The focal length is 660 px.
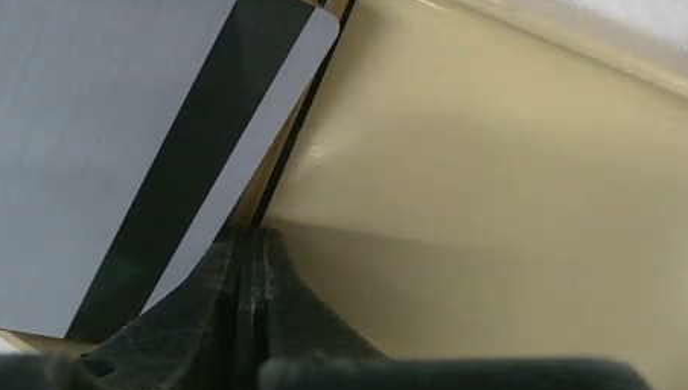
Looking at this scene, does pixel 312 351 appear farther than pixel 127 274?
No

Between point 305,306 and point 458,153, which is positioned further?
point 458,153

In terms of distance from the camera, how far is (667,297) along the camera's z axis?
5.12 inches

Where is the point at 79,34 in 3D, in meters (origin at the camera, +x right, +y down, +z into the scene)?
(-0.042, -0.025, 0.100)

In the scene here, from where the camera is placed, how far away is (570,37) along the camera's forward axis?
0.11m

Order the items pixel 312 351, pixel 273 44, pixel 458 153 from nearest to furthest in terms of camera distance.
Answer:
pixel 312 351 → pixel 273 44 → pixel 458 153

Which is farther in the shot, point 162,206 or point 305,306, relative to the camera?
point 162,206

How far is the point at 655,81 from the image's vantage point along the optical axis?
11.2cm

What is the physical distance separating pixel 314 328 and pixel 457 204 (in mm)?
57

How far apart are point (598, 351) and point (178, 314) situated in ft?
0.29

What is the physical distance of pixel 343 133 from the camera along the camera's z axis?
13.8 centimetres

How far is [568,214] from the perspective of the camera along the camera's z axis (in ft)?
0.43

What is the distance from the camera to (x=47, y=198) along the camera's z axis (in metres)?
0.12

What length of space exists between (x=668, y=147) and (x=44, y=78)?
0.11 metres

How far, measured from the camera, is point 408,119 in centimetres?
13.3

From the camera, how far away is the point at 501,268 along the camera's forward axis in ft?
0.46

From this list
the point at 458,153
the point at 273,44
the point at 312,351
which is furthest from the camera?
the point at 458,153

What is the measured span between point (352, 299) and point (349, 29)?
0.199ft

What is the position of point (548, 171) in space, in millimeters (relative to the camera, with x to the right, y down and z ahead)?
(38, -5, 129)

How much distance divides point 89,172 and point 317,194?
0.05 meters

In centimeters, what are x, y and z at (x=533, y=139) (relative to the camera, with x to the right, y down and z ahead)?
(3.5, -1.1, 12.7)

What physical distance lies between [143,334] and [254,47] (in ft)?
0.17

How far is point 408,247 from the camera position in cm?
14.3
